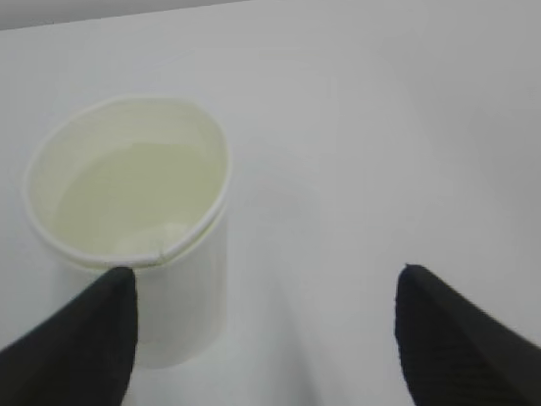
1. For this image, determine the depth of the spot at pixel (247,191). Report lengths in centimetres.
The spot at pixel (247,191) sits 30.3 centimetres from the camera.
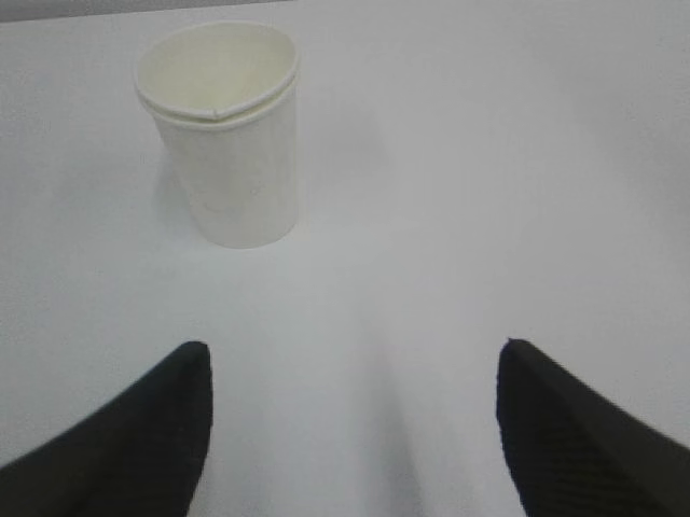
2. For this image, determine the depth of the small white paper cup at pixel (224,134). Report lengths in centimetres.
The small white paper cup at pixel (224,134) sits 20.1 centimetres from the camera.
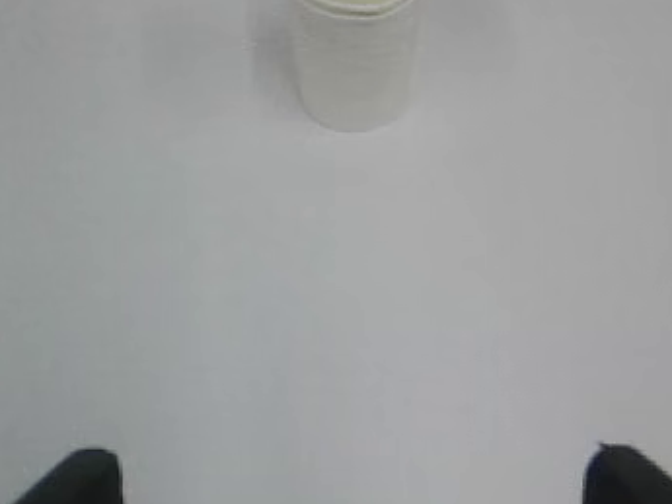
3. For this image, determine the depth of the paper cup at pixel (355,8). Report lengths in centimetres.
The paper cup at pixel (355,8) sits 31.1 centimetres from the camera.
